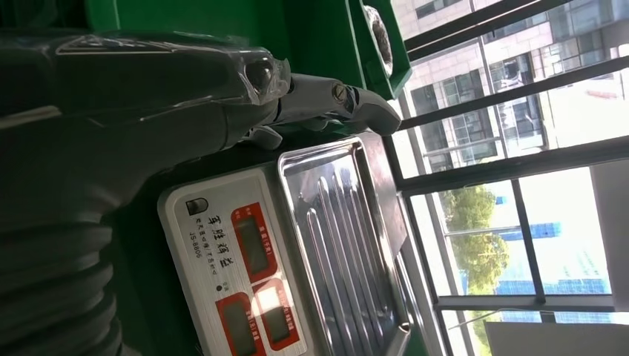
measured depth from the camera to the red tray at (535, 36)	not in the image
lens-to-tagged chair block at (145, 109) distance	not visible
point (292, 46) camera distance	54.5 centimeters
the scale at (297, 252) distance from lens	30.9 centimeters
